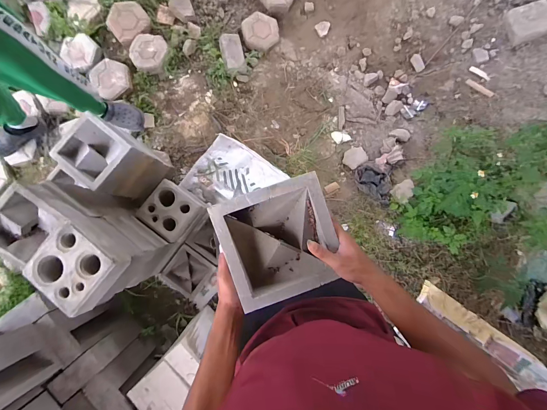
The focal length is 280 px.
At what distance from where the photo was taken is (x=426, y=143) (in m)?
1.54

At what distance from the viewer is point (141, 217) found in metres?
1.21

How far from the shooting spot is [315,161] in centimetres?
150.4

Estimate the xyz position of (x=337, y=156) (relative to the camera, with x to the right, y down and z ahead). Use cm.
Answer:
(34.7, -26.3, 153.2)

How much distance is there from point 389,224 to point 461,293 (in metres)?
0.48

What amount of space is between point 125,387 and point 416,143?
70.24 inches

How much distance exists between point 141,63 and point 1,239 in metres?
1.05

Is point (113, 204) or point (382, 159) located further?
point (382, 159)

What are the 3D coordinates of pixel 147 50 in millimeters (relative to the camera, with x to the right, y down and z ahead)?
(-647, -794, 1454)

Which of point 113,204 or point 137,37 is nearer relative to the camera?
point 113,204

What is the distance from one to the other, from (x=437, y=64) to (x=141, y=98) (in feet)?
5.53

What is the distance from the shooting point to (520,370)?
1.44 metres

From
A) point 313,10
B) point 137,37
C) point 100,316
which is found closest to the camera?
point 100,316

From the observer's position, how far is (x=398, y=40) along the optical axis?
1.67m

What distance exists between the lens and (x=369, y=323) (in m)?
0.55

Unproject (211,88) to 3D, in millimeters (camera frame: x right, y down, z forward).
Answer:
(-331, -616, 1503)

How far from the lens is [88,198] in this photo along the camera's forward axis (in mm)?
1094

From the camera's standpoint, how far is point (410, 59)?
1.66 meters

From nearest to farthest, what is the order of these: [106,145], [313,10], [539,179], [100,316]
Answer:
[106,145] < [100,316] < [539,179] < [313,10]

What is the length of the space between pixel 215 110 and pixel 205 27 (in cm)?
46.7

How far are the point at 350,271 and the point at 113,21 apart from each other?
1744 millimetres

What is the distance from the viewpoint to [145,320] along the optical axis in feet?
4.51

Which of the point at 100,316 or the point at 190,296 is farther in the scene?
the point at 190,296
